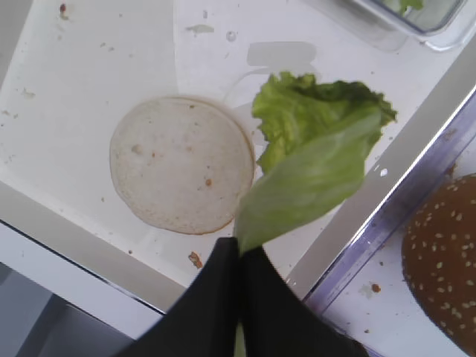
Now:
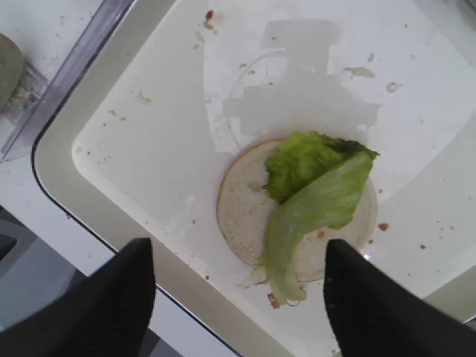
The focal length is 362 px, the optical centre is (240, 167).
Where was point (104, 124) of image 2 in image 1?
[2, 125]
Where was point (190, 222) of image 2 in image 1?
[100, 201]
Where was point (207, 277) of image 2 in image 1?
[130, 252]
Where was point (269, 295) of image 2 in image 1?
[190, 256]
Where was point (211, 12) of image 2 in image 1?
[63, 5]
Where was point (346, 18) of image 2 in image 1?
out of view
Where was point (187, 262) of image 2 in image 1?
[108, 241]
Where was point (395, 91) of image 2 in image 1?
[234, 39]
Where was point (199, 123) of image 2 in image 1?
[81, 105]
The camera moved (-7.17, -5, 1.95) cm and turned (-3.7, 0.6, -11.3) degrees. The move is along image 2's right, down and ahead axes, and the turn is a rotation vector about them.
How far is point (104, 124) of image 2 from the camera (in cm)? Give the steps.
Same point in image 1: (2, 125)
Lens distortion: small
Without the rotation = (2, 125) rotated by (3.7, -0.6, 11.3) degrees = (9, 53)
Parallax in x = 9 − 104 = -95 px
Pixels from centre = 9 − 240 = -231 px
Depth = (focal length × move right − pixels from centre × move ahead) / parallax = (362 × (-7.17) − (-231) × 1.95) / (-95) = (-2595.54 − (-450.45)) / (-95) = -2145.09 / (-95) = 22.6 cm
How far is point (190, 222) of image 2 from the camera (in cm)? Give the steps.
Same point in image 1: (100, 201)
Lens distortion: small
Without the rotation = (100, 201) rotated by (3.7, -0.6, 11.3) degrees = (94, 149)
Parallax in x = 94 − 190 = -96 px
Pixels from centre = 94 − 240 = -146 px
Depth = (focal length × move right − pixels from centre × move ahead) / parallax = (362 × (-7.17) − (-146) × 1.95) / (-96) = (-2595.54 − (-284.7)) / (-96) = -2310.84 / (-96) = 24.1 cm
